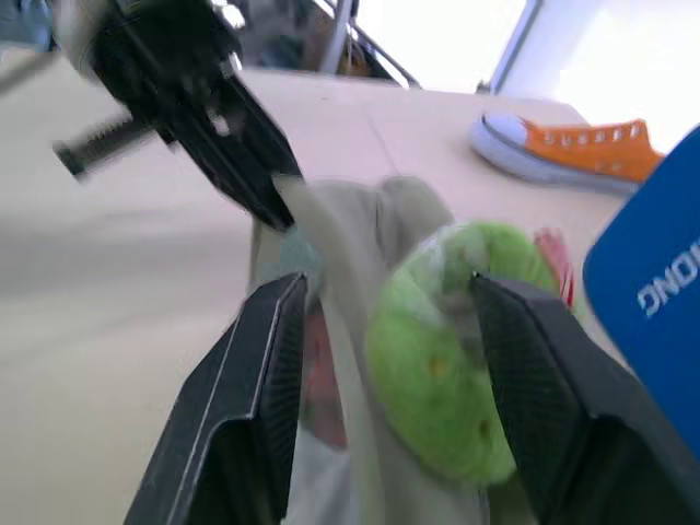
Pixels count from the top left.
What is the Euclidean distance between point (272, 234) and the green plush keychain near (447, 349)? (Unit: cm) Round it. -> approximately 10 centimetres
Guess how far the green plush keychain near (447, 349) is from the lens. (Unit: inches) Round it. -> approximately 4 inches
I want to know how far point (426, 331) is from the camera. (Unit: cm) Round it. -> approximately 10 centimetres
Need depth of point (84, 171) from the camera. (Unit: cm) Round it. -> approximately 19 centimetres
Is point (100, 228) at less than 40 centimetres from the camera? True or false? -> true
